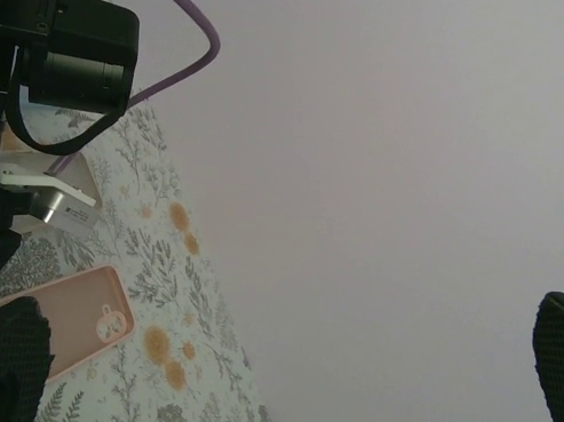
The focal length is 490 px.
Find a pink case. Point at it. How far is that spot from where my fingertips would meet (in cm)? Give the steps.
Where the fingertips would meet: at (295, 326), depth: about 9.5 cm
Pink case: at (82, 301), depth: about 46.0 cm
Ahead = object depth - fingertip depth = 46.0 - 9.5 = 36.5 cm
Right of the fingertips: about -19.3 cm
Down from the fingertips: about 10.7 cm
Total distance = sqrt(ahead^2 + right^2 + down^2) = sqrt(36.5^2 + (-19.3)^2 + 10.7^2) = 42.7 cm
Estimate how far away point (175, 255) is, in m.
0.619
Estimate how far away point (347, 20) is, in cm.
61.0
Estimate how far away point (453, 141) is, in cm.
56.9
